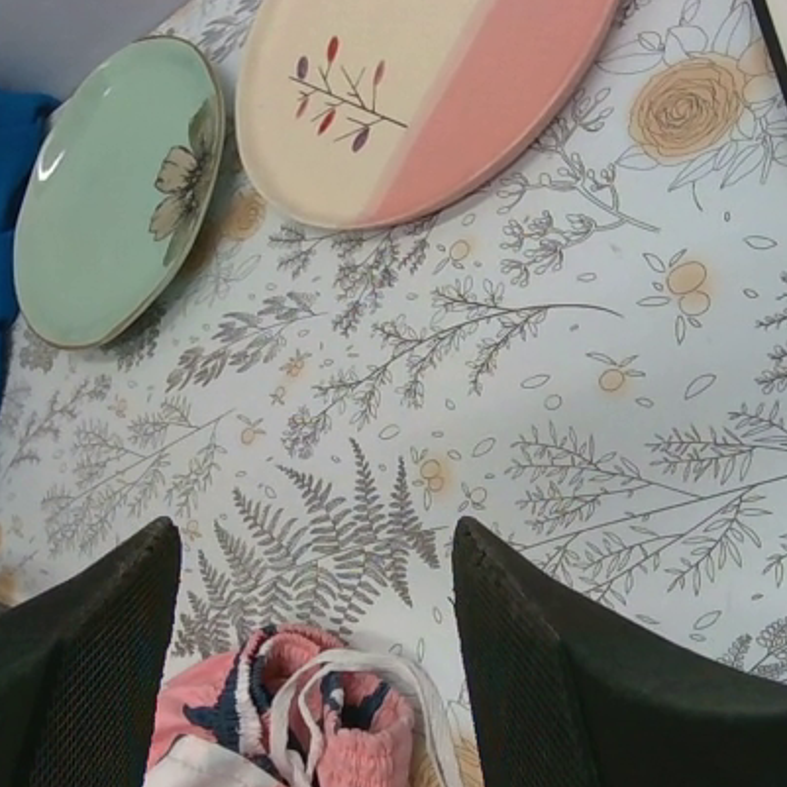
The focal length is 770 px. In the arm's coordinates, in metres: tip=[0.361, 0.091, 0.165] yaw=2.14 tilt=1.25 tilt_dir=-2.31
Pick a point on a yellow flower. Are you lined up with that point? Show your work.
Yellow flower: pixel (687, 108)
Spot straight below the gripper: (597, 592)
Error right in the image ≈ 0.054 m
Error up in the image ≈ 0.167 m
Image right, in the arm's axes = (cos(yaw), sin(yaw)) = (cos(2.14), sin(2.14)) = (-0.539, 0.842)
Image up, in the arm's axes = (-sin(yaw), cos(yaw)) = (-0.842, -0.539)
Move = error right * image right + error up * image up = 0.054 * (-0.539, 0.842) + 0.167 * (-0.842, -0.539) = (-0.170, -0.045) m
Target = tip + move = (0.361, 0.091) + (-0.170, -0.045) = (0.191, 0.046) m
Distance to move = sqrt((-0.170)^2 + (-0.045)^2) = 0.176 m
Lined up (within 0.02 m)? 0.176 >= 0.02, so no
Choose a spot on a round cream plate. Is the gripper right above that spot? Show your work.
Round cream plate: pixel (401, 75)
Spot straight below the gripper: (597, 592)
Error right in the image ≈ -0.059 m
Error up in the image ≈ 0.237 m
Image right, in the arm's axes = (cos(yaw), sin(yaw)) = (cos(2.14), sin(2.14)) = (-0.539, 0.842)
Image up, in the arm's axes = (-sin(yaw), cos(yaw)) = (-0.842, -0.539)
Move = error right * image right + error up * image up = -0.059 * (-0.539, 0.842) + 0.237 * (-0.842, -0.539) = (-0.168, -0.177) m
Target = tip + move = (0.361, 0.091) + (-0.168, -0.177) = (0.193, -0.086) m
Distance to move = sqrt((-0.168)^2 + (-0.177)^2) = 0.244 m
Lined up (within 0.02 m)? 0.244 >= 0.02, so no
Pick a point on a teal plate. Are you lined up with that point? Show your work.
Teal plate: pixel (116, 201)
Spot straight below the gripper: (597, 592)
Error right in the image ≈ -0.267 m
Error up in the image ≈ 0.255 m
Image right, in the arm's axes = (cos(yaw), sin(yaw)) = (cos(2.14), sin(2.14)) = (-0.539, 0.842)
Image up, in the arm's axes = (-sin(yaw), cos(yaw)) = (-0.842, -0.539)
Move = error right * image right + error up * image up = -0.267 * (-0.539, 0.842) + 0.255 * (-0.842, -0.539) = (-0.071, -0.362) m
Target = tip + move = (0.361, 0.091) + (-0.071, -0.362) = (0.290, -0.271) m
Distance to move = sqrt((-0.071)^2 + (-0.362)^2) = 0.369 m
Lined up (within 0.02 m)? 0.369 >= 0.02, so no
